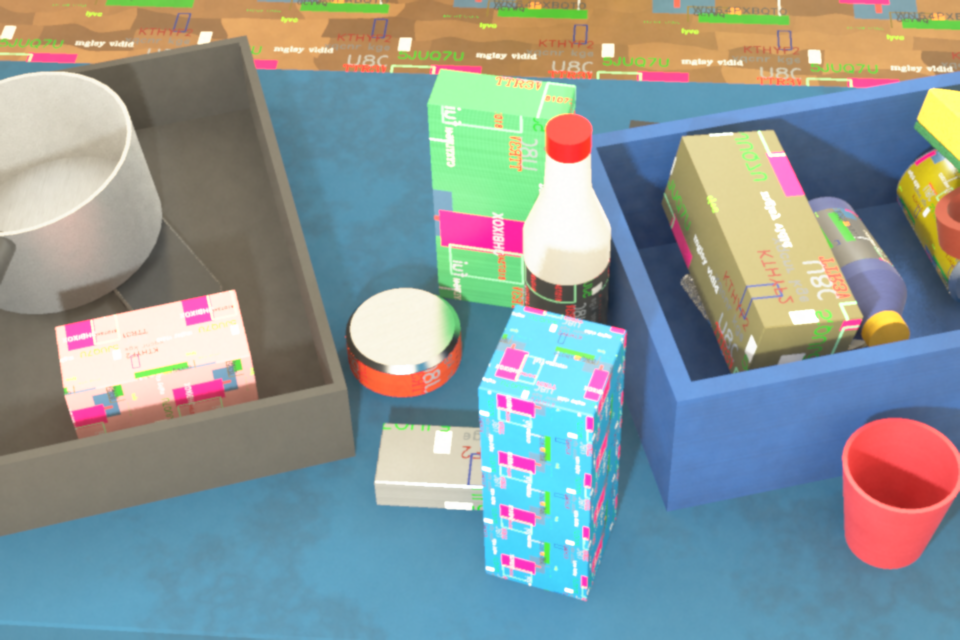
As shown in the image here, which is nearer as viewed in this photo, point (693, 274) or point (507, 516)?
point (507, 516)

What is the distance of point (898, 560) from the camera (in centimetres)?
116.3

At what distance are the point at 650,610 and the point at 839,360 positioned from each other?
207mm

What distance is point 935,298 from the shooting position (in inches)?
52.48

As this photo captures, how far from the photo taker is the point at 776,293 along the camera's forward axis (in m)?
1.173

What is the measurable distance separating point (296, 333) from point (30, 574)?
27.1 centimetres

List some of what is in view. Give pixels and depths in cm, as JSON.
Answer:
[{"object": "box", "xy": [429, 467], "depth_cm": 120.6}]

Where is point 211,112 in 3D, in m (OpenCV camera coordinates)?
(-0.230, -0.178, 1.494)

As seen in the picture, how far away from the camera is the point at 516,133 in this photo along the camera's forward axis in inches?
47.49

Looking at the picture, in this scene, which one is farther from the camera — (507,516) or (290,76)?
(290,76)

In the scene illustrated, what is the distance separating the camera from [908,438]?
116.3cm

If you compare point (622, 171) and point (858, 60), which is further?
point (858, 60)

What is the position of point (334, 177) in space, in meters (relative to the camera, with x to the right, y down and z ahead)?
(-0.121, -0.118, 1.445)

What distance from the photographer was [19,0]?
9.766ft

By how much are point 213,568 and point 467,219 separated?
31.2 centimetres

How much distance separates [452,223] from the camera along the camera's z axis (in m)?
1.286

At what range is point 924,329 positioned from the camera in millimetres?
1312

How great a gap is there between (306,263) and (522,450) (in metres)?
0.287
